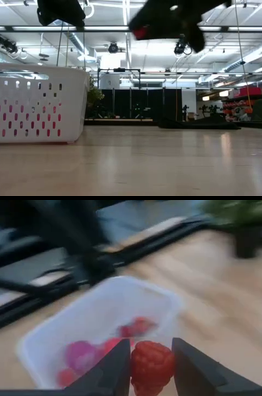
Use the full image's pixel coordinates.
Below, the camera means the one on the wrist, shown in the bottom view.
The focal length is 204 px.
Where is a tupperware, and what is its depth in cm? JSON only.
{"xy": [103, 331], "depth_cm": 36.9}
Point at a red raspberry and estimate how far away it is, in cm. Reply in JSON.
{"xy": [152, 370], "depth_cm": 9.2}
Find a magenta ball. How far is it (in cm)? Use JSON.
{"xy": [82, 352], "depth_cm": 29.1}
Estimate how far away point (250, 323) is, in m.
0.32
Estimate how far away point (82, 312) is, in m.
0.33
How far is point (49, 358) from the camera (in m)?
0.31
